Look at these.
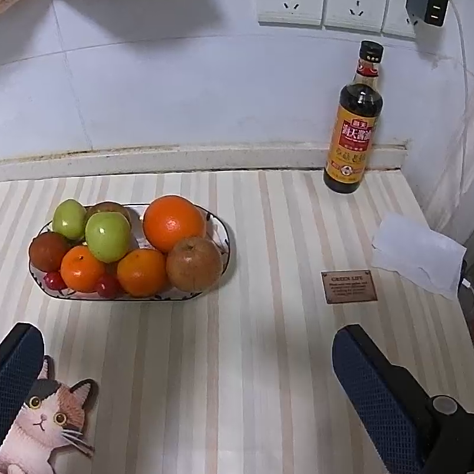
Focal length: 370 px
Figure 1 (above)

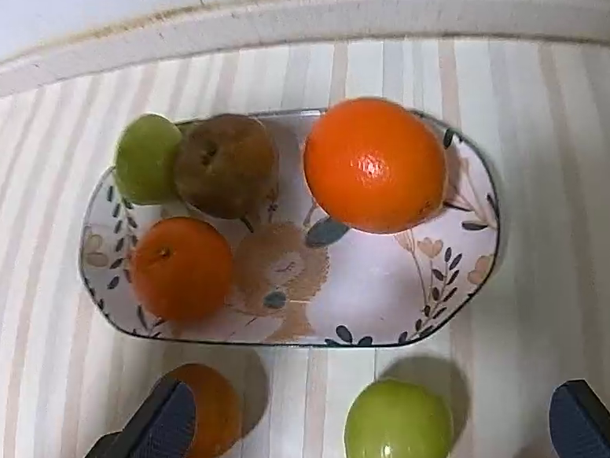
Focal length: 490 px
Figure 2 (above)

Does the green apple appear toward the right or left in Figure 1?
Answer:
left
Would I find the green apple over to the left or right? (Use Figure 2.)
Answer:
right
